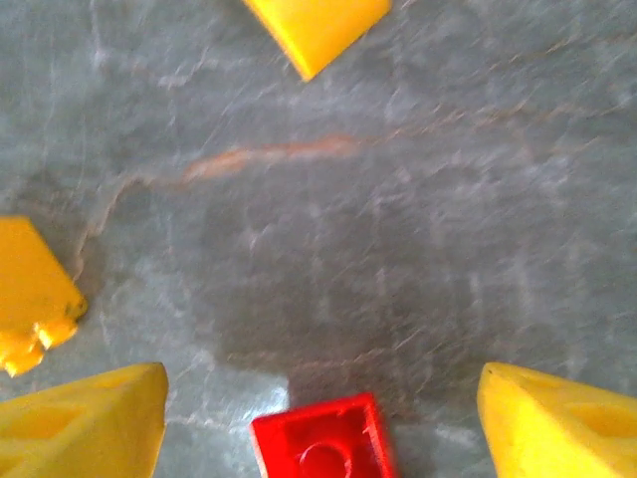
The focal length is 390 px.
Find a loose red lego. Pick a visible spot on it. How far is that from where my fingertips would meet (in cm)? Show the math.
Where the fingertips would meet: pixel (324, 382), depth: about 9.3 cm
Loose red lego: pixel (324, 443), depth: about 10.0 cm
Ahead = object depth - fingertip depth = 10.0 - 9.3 = 0.7 cm
Right of the fingertips: about 0.0 cm
Down from the fingertips: about 1.9 cm
Total distance = sqrt(ahead^2 + right^2 + down^2) = sqrt(0.7^2 + 0.0^2 + 1.9^2) = 2.0 cm
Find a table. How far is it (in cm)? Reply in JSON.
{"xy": [398, 249], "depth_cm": 11.5}
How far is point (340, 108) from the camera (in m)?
0.116
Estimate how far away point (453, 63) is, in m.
0.111
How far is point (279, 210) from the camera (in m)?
0.120
